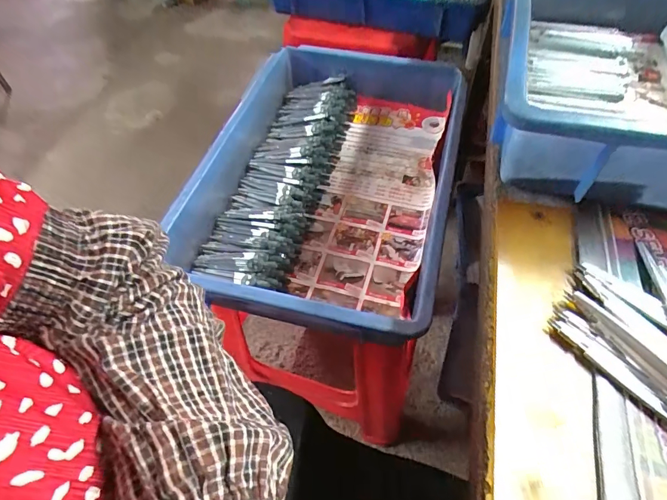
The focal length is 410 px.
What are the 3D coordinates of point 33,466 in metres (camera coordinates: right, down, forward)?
(-0.122, 0.088, 0.169)

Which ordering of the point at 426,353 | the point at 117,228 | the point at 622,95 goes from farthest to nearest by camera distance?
the point at 426,353
the point at 622,95
the point at 117,228

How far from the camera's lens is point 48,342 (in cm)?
23.2

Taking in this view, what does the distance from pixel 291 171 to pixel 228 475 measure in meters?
0.41

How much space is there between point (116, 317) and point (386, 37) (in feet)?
2.16

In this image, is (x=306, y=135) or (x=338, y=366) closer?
(x=306, y=135)

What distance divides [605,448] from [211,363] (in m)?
0.22

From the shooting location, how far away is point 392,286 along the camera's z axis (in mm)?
470

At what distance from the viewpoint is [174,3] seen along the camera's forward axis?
7.049 feet

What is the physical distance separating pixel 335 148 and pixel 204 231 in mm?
215

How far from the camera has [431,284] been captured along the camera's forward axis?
385mm

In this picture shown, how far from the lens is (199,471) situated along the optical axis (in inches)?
7.01

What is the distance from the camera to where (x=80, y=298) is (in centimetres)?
23.5

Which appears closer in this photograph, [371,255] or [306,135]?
[371,255]

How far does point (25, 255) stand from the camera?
0.21 meters

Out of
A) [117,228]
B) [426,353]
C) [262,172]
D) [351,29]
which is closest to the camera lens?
[117,228]

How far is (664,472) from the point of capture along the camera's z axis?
0.21 meters

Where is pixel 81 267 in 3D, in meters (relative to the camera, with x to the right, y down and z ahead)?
(-0.145, 0.010, 0.239)

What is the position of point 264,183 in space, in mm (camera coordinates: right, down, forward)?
(-90, -87, 540)

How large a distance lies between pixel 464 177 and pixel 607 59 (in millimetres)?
613

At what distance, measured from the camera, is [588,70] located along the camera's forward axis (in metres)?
0.39

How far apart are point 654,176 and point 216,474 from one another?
0.32 meters

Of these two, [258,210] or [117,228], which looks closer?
[117,228]
